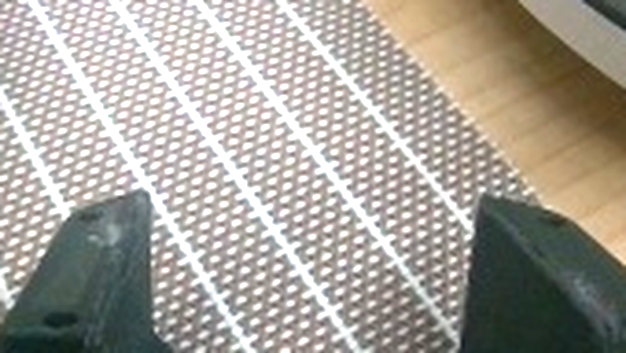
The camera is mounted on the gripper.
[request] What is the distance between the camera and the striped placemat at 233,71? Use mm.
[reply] 135mm
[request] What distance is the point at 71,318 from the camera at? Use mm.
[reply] 67mm
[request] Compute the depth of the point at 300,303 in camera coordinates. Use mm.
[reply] 111mm
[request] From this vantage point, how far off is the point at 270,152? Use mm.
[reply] 126mm
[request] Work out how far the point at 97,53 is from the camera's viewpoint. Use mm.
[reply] 135mm
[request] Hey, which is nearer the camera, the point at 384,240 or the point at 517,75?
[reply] the point at 384,240
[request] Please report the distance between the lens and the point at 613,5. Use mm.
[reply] 104mm
